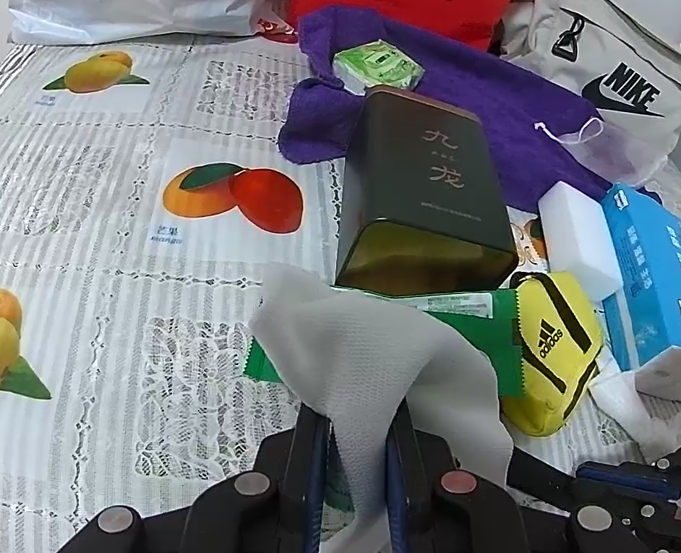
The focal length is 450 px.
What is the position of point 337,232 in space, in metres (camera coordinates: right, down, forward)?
(-0.002, -0.026, 0.259)

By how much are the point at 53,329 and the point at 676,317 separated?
0.35 m

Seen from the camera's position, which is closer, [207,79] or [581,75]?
[207,79]

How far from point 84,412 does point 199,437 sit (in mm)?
52

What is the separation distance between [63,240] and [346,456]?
0.19 m

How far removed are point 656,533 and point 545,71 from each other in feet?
1.61

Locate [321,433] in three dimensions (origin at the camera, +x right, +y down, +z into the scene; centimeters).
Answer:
(-0.4, 3.5, 9.4)

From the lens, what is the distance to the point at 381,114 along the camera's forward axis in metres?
0.23

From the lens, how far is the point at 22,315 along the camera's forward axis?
0.17 meters

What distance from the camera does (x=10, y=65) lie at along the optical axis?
0.28 metres

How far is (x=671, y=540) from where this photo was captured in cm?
12.6

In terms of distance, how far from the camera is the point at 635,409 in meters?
0.22

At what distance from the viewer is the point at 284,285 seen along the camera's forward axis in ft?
0.32

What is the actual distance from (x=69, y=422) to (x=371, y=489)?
5.31 inches

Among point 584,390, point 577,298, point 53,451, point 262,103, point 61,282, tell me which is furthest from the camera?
point 262,103

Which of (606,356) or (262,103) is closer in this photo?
(606,356)

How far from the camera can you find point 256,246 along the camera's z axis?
23.6cm

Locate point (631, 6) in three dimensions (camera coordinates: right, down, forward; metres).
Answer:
(0.472, -0.447, 0.511)

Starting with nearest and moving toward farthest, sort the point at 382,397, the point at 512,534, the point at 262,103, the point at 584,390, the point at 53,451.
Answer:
the point at 512,534, the point at 382,397, the point at 53,451, the point at 584,390, the point at 262,103

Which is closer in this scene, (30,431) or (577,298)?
(30,431)

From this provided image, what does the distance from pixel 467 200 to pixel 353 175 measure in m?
0.07

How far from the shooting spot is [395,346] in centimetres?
10.2

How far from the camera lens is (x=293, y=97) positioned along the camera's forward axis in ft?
0.83
